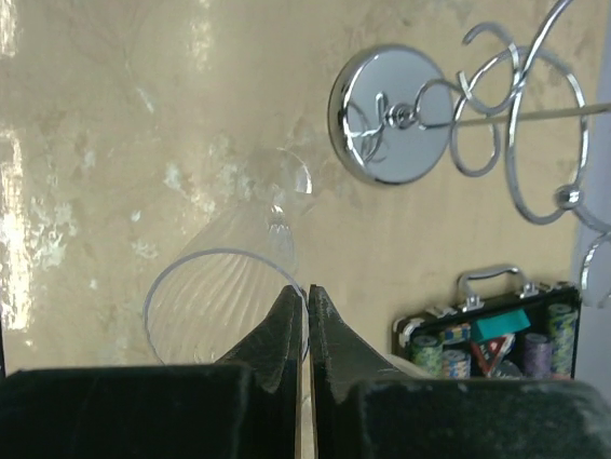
Quick one: depth of the surface at (290, 312)?
A: 11.2 centimeters B: 5.6 centimeters C: 22.3 centimeters D: 44.3 centimeters
Answer: A
Find which of the surface at (438, 99) and the surface at (558, 167) lies farther from the camera.
A: the surface at (438, 99) B: the surface at (558, 167)
Answer: B
Estimate the real-world distance between the surface at (148, 269) and the surface at (290, 312).
A: 15.8 centimeters B: 8.0 centimeters C: 31.2 centimeters
Answer: C
Which object has the greater depth, the surface at (606, 262) or the surface at (148, 269)?
A: the surface at (606, 262) B: the surface at (148, 269)
Answer: A
What distance is the surface at (46, 178) from the camera at?
A: 295.9 centimeters B: 71.3 centimeters C: 35.0 centimeters D: 145.2 centimeters
Answer: C
Along the viewing direction, how far away is the surface at (587, 362)?
A: 36.3 centimeters B: 63.3 centimeters
Answer: B
